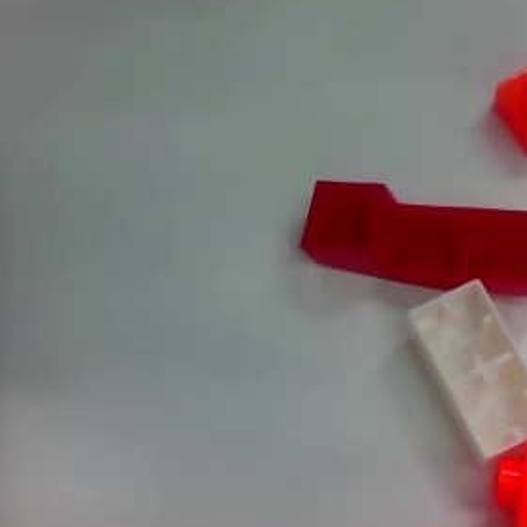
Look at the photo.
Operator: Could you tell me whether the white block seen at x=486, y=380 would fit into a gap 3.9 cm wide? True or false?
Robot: true
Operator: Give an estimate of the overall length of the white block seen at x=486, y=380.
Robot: 3.1 cm
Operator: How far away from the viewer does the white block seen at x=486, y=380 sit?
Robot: 22.0 cm
